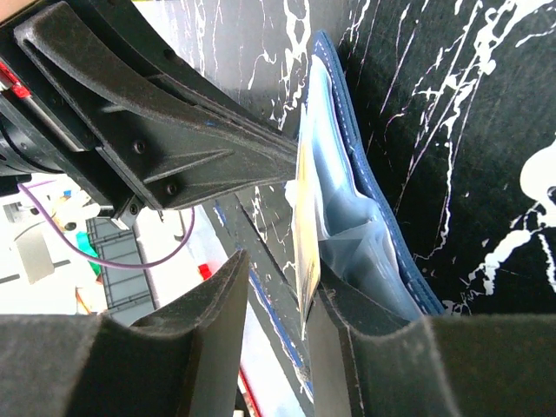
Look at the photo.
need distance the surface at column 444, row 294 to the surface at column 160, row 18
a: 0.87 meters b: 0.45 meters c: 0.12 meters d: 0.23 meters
b

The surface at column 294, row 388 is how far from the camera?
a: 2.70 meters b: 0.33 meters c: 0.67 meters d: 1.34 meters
b

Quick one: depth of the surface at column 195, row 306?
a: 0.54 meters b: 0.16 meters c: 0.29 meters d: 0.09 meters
d

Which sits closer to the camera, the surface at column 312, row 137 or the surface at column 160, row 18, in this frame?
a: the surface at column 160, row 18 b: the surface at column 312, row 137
b

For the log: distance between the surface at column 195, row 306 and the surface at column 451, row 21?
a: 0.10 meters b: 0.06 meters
a

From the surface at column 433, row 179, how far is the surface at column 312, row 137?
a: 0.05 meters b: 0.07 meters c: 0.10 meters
a

